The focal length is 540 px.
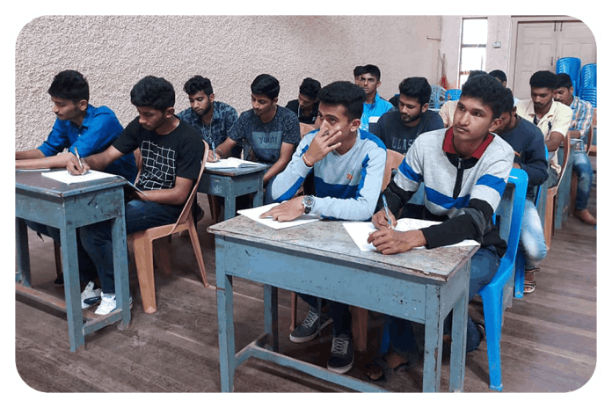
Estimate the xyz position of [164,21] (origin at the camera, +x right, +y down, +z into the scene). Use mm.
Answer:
(-1258, -1627, 4809)

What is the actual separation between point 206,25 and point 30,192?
3.55 metres

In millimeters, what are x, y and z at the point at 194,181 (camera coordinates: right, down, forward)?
(-529, -107, 2566)

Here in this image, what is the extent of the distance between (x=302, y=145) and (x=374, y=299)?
789 mm

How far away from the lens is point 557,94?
166 inches

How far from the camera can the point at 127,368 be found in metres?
2.00

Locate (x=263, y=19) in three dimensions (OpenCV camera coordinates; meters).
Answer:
(-0.48, -2.05, 6.02)

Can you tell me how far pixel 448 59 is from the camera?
10.6 metres

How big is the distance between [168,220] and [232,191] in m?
0.39

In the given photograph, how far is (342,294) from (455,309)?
1.29ft

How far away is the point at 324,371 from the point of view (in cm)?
172

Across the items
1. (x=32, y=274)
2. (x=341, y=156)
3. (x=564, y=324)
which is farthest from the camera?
(x=32, y=274)

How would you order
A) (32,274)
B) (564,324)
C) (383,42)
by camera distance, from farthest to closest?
(383,42), (32,274), (564,324)

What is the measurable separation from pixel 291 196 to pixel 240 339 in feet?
2.33

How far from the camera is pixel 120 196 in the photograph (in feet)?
7.35

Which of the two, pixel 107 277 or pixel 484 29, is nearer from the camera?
pixel 107 277

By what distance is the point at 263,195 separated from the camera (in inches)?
122

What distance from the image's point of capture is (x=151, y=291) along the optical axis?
8.23ft

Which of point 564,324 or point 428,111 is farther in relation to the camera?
point 428,111

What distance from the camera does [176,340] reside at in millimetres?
2227

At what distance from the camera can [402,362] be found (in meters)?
1.97

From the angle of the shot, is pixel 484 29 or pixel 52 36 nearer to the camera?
pixel 52 36

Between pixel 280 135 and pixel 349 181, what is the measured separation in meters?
1.50
